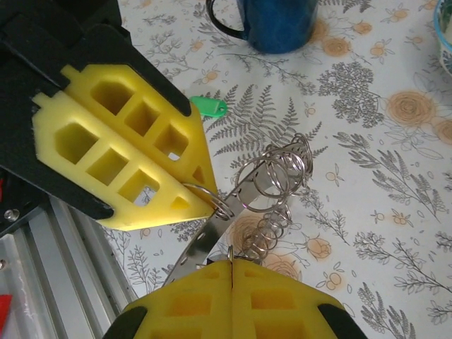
**Question:** Measure how far the green key at (x=210, y=107) is from the gripper's fingertips.
**Answer:** 23.6 cm

